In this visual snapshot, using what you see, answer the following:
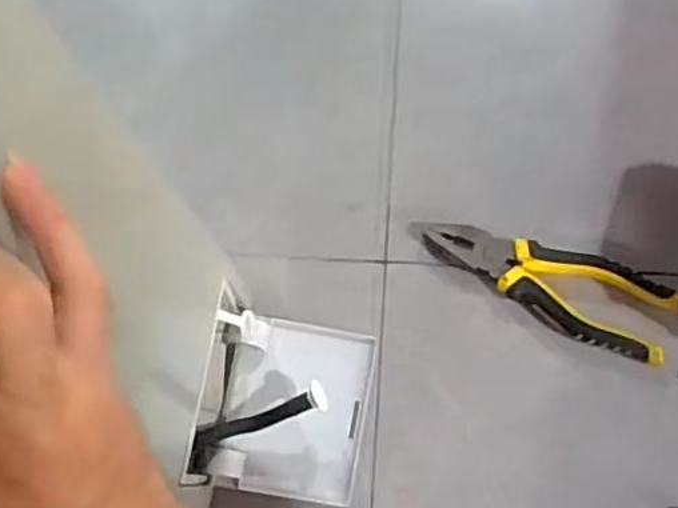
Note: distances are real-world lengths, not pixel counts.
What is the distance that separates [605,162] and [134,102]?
14.35 inches

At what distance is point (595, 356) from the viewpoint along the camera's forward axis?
1.754ft

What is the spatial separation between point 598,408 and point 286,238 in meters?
0.250

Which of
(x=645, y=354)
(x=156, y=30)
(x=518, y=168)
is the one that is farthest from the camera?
(x=156, y=30)

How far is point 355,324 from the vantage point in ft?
1.880

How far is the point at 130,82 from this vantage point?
66.1 cm

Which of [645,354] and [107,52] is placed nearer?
[645,354]

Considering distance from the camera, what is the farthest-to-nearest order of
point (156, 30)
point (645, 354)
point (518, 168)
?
point (156, 30) > point (518, 168) > point (645, 354)

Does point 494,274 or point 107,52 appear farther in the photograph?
point 107,52

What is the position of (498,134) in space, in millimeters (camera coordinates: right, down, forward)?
(117, -86, 591)

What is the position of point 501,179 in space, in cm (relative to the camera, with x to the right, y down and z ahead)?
(11.8, -5.3, 58.3)

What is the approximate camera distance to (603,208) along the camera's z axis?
57.2cm

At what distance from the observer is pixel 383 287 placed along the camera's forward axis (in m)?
0.578

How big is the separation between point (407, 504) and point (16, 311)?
1.272 feet

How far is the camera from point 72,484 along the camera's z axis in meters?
0.215

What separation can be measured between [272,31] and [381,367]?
279mm

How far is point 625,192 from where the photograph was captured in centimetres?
57.3

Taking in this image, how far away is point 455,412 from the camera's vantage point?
54.3 centimetres

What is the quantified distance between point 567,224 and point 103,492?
16.73 inches

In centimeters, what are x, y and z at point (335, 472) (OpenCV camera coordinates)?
(-0.2, 15.0, 53.7)

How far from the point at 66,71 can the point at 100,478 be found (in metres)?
0.133

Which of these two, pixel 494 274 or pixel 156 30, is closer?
pixel 494 274

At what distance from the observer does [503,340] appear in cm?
54.9
